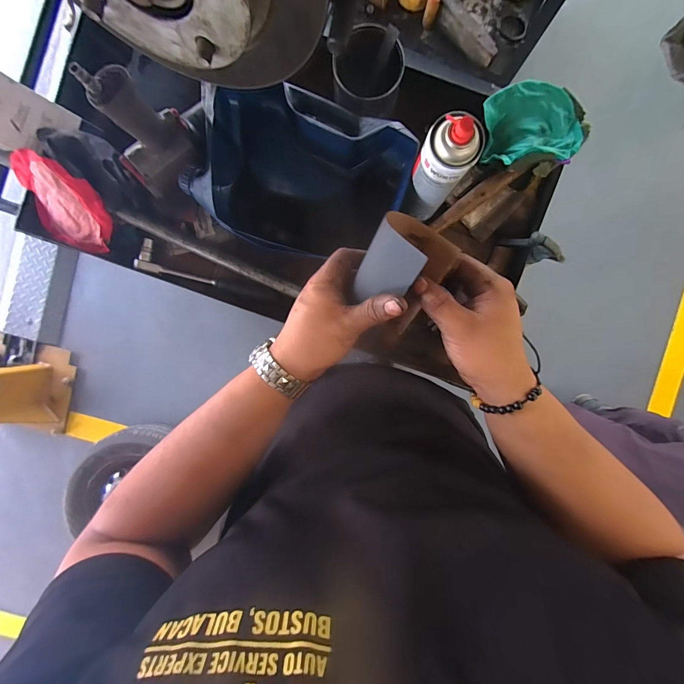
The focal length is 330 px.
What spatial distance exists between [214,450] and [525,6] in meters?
1.823

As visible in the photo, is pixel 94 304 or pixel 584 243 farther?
pixel 584 243

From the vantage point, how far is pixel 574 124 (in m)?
0.498

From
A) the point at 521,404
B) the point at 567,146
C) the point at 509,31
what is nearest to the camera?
the point at 521,404

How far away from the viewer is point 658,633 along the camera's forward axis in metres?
0.162

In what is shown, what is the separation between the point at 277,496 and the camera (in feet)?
0.841

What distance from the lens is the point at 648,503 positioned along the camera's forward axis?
0.948 ft

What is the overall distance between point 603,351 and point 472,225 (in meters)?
1.523

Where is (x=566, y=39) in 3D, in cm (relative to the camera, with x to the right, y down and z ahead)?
(90.7, -122.5, 131.5)

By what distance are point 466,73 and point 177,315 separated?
4.826ft

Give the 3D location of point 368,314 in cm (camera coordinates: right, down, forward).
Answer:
(2.2, -2.3, 26.8)

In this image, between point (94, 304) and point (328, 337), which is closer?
point (328, 337)

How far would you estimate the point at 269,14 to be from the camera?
231 mm

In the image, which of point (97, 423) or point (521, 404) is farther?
point (97, 423)

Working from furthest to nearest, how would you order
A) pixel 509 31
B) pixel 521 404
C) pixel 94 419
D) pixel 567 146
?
pixel 94 419
pixel 509 31
pixel 567 146
pixel 521 404

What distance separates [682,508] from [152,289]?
1.700 m

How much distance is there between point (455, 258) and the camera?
0.264m

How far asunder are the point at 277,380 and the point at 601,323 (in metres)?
1.899

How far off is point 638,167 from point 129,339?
236.5 cm

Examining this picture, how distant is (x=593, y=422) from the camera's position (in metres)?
1.035

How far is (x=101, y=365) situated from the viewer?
1412 millimetres

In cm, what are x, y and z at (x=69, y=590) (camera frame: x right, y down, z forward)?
(-19.9, 18.1, 23.7)

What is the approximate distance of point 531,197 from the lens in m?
0.541
